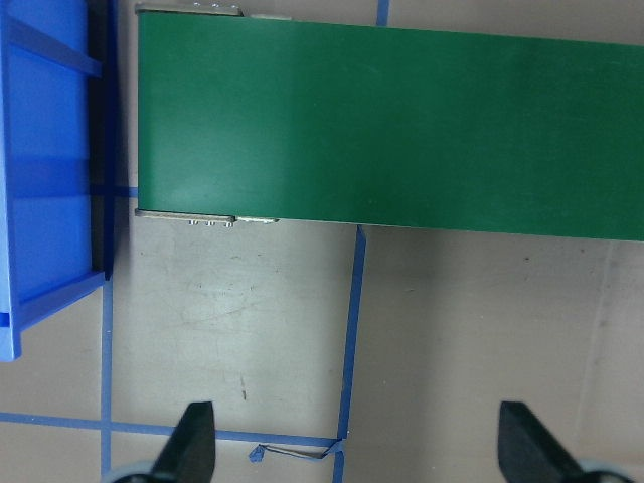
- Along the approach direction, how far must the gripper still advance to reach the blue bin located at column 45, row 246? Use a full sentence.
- To be level with the blue bin located at column 45, row 246, the gripper must still advance 20.7 cm.
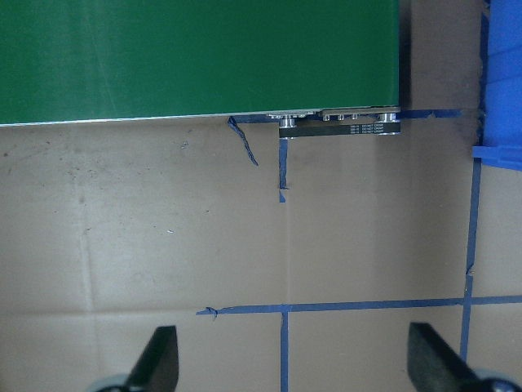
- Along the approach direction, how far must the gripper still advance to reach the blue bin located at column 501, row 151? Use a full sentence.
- To be level with the blue bin located at column 501, row 151, the gripper must still advance 25.7 cm.
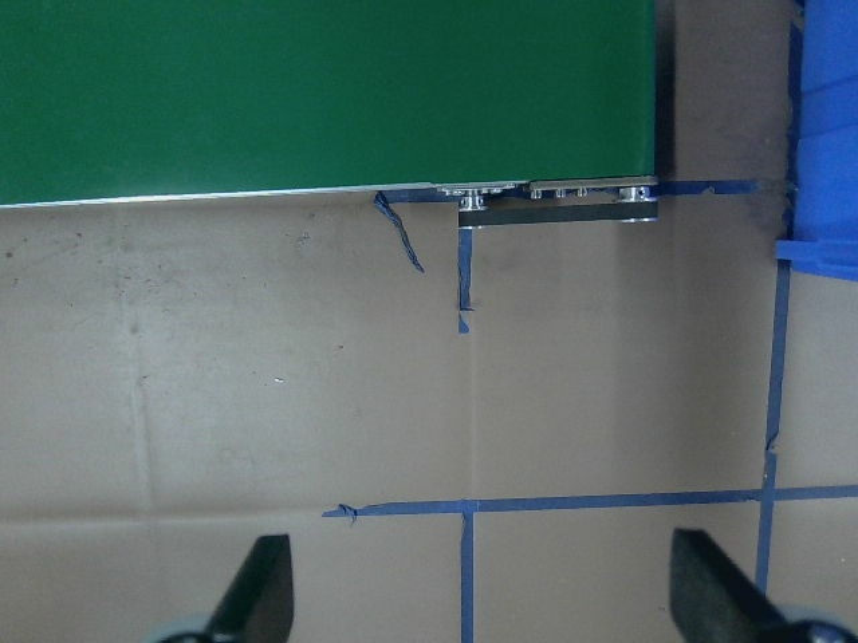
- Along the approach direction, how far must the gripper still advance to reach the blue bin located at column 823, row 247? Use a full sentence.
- To be level with the blue bin located at column 823, row 247, the gripper must still advance 25.7 cm.
